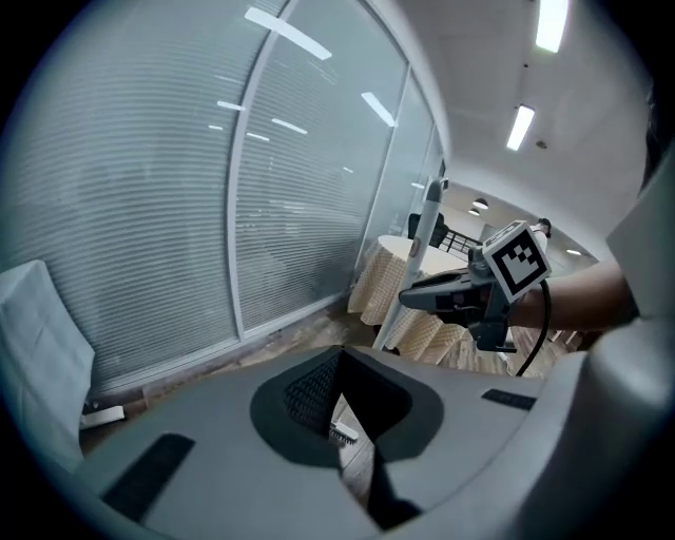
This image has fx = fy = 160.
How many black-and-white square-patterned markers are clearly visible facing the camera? There is one clearly visible marker.
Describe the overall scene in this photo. A wide-angle view shows an indoor room with a wall of glass panels on the left and bright ceiling lights above. On the right, an arm with a gripper device attached is by a long pole, with a cloth-covered table behind it. Grey gripper parts fill the bottom of the view.
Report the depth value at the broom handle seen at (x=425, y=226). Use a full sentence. The distance between the camera and the broom handle seen at (x=425, y=226) comes out to 0.205 m.
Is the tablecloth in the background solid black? No, it is a light beige color.
